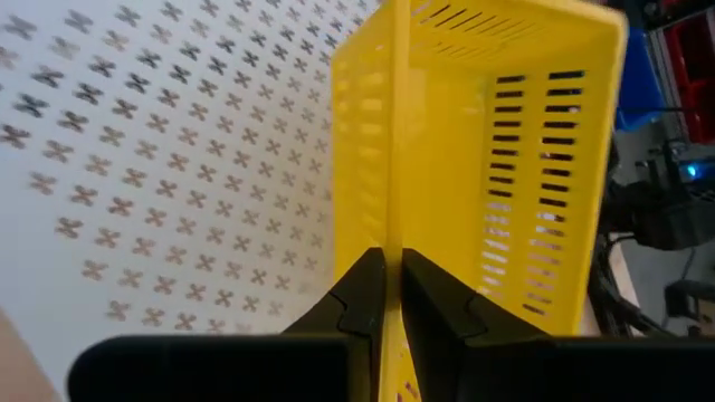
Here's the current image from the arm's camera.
what depth is the point at [96, 248] at
A rough figure will do. 23 centimetres
How much deeper does the point at [108, 178] sit in the image than the point at [421, 150]? A rough figure will do. 4 centimetres
Where along the depth axis is the point at [478, 246], counting from the camera? A rough figure will do. 23 centimetres
Depth to the point at [57, 280], please. A rough figure will do. 22 centimetres
Estimate the camera's range to the point at [535, 294]. A rough figure will do. 21 centimetres
